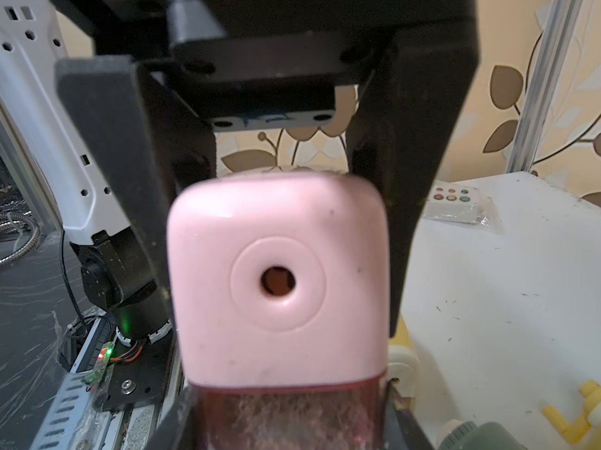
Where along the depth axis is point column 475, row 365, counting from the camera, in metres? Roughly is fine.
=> 0.33 m
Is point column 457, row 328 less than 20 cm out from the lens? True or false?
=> false
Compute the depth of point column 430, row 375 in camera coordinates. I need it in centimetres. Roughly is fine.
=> 32 cm
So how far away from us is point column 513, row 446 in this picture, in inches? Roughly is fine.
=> 8 in
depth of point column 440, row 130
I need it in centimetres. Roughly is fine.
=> 8 cm
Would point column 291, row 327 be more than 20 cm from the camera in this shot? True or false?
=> false
